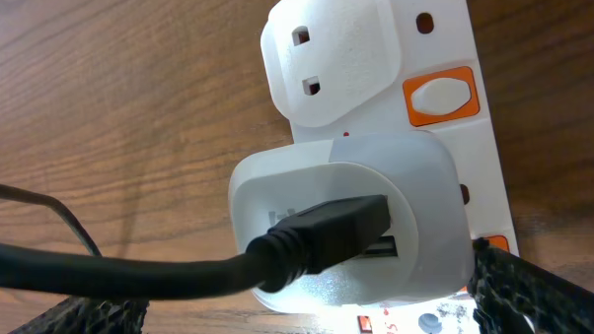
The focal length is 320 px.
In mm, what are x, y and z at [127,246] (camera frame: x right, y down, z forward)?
(-110, 52, 207)

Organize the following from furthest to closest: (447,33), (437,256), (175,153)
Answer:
(175,153) > (447,33) > (437,256)

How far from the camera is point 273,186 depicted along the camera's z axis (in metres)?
0.09

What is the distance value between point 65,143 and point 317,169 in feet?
0.73

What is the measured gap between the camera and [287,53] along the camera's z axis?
0.370 feet

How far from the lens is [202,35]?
164mm

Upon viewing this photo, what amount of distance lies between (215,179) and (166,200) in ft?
0.13

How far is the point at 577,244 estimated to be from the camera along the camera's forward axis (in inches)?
4.20

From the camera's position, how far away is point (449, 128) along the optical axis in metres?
0.10

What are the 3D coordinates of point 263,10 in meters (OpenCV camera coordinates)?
(-0.015, -0.073, 0.148)

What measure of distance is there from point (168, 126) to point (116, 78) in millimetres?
52

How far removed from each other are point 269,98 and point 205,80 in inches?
1.57

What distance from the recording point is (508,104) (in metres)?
0.11

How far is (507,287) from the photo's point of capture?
0.08 m

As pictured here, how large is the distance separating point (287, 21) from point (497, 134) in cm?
8.4

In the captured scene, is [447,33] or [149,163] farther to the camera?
[149,163]

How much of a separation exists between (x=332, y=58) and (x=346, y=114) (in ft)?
0.06

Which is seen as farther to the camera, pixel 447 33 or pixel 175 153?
pixel 175 153

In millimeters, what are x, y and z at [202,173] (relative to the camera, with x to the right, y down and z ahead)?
(-51, 4, 174)

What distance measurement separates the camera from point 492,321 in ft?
0.27

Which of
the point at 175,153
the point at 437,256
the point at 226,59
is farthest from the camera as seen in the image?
the point at 175,153

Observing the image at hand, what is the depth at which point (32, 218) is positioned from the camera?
25.5 cm

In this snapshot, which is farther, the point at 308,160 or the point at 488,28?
the point at 488,28
